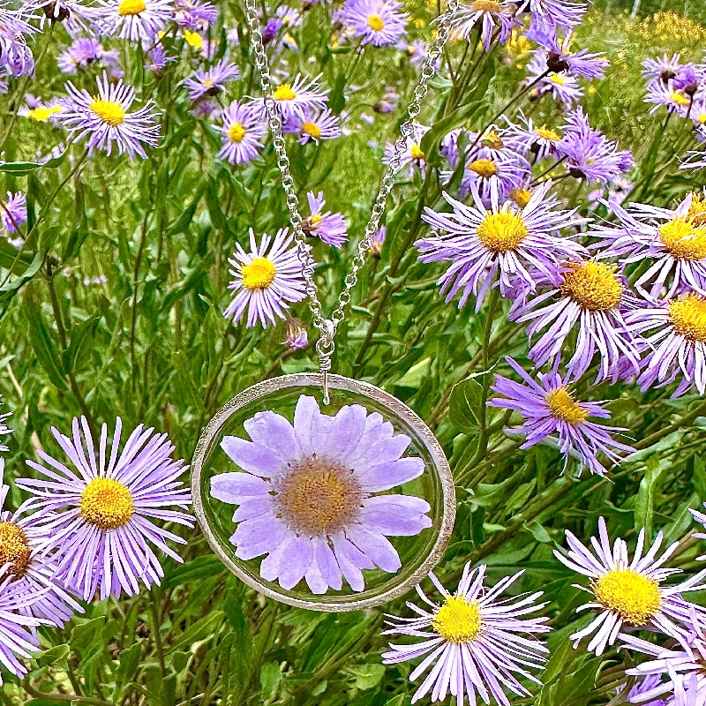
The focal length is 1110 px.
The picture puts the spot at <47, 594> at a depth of 5.8 inches.
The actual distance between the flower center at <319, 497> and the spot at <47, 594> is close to 1.5 inches.
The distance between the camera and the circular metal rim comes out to 6.2 inches.
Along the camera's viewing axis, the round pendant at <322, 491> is 6.1 inches out.
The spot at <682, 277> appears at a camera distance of 6.6 inches.
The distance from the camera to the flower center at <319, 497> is 6.1 inches.
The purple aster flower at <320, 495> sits 6.1 inches from the camera.
